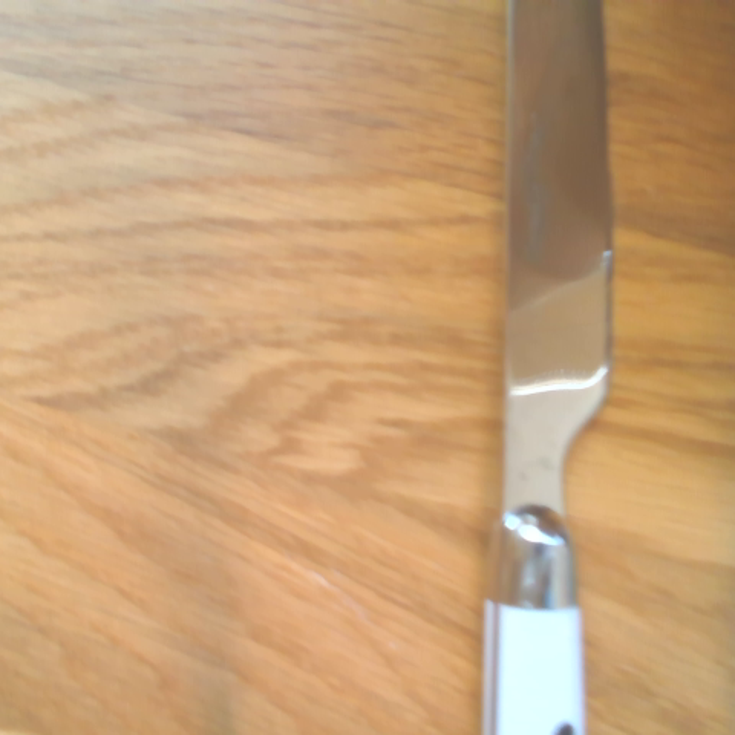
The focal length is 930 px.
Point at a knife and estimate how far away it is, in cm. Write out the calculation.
Pixel: (559, 202)
Edges: (505, 366), (608, 370)
Size in pixels = √((608 − 505)² + (370 − 366)²) = 103 px
Real size ≈ 1.6 cm
Depth = focal length × real size / size in pixels = 930 × 1.6 / 103 = 14.4 cm
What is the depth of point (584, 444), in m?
0.148
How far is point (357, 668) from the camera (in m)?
0.148
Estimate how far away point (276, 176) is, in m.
0.147
